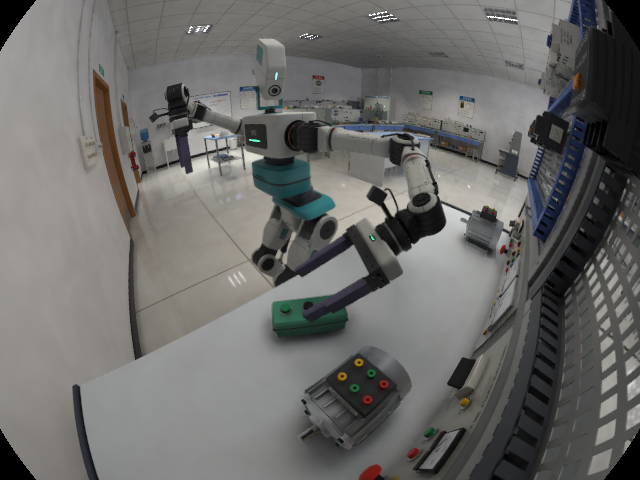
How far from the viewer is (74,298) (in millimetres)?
539

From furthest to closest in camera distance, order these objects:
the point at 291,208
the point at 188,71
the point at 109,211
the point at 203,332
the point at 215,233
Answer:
the point at 188,71
the point at 215,233
the point at 109,211
the point at 291,208
the point at 203,332

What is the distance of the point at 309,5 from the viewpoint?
2.482m

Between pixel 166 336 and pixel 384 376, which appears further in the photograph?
pixel 166 336

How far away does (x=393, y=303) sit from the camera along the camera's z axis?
0.503 metres

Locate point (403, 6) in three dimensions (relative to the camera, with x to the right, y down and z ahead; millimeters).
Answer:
(1467, -4102, 2178)

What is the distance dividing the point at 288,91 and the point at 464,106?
6.739 metres

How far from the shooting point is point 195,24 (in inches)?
96.16

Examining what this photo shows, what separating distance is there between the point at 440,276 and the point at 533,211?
0.325 metres

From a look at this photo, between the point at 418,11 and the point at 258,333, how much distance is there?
5.068 meters

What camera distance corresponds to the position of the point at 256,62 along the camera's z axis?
0.695 metres

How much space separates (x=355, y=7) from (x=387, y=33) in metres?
1.740

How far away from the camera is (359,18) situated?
300.6 centimetres

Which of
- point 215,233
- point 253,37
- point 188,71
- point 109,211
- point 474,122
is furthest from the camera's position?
point 474,122

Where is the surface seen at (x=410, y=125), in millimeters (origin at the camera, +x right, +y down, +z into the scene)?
(3622, -4582, 7658)

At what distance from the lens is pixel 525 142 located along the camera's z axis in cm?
488.7

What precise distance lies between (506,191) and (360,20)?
5.037 metres

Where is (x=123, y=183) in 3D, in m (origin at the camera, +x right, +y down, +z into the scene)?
(-2.991, -0.860, 2.406)

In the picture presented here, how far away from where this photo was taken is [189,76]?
4732mm

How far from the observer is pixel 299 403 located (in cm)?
31.2

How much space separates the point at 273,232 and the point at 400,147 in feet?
2.711

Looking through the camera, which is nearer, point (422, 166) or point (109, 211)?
point (422, 166)

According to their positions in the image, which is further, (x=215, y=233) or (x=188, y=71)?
(x=188, y=71)
